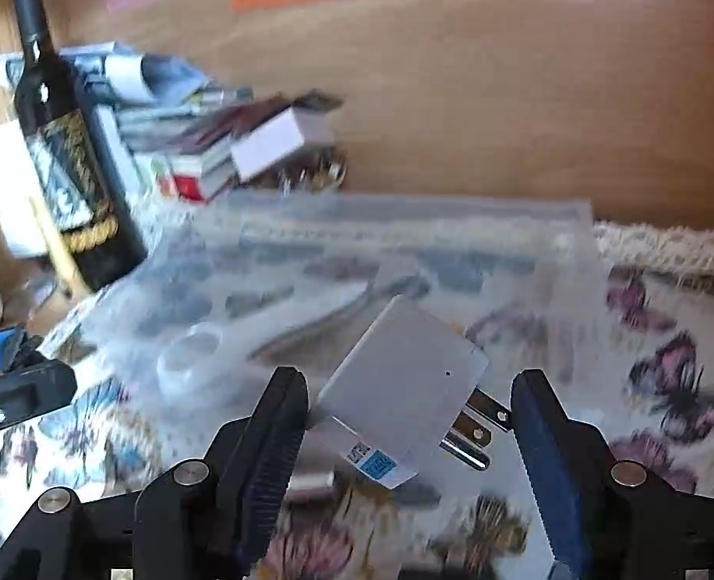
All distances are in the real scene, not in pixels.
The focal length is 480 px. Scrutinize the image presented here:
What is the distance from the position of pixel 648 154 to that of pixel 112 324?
0.466 m

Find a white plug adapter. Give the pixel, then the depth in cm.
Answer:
(400, 403), 10.9 cm

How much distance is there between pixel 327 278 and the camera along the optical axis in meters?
0.361

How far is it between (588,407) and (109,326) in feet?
1.116

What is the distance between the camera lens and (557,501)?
0.077m

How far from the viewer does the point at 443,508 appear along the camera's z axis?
0.200 metres

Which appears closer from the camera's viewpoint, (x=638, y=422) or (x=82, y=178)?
(x=638, y=422)

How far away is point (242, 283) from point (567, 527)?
0.327m

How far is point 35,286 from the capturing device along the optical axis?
0.437 m

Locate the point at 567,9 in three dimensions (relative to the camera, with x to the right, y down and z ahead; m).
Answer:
(0.161, -0.220, 0.305)

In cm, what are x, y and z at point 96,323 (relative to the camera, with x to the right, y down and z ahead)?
(-21.4, 2.9, 35.2)

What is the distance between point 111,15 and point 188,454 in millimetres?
486

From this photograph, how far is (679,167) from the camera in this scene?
341 millimetres

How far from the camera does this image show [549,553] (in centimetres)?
17.2

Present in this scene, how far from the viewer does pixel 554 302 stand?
0.301m

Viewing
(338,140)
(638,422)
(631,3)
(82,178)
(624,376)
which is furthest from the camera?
(338,140)

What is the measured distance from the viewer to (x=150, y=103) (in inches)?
14.99

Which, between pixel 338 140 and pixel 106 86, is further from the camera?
pixel 338 140
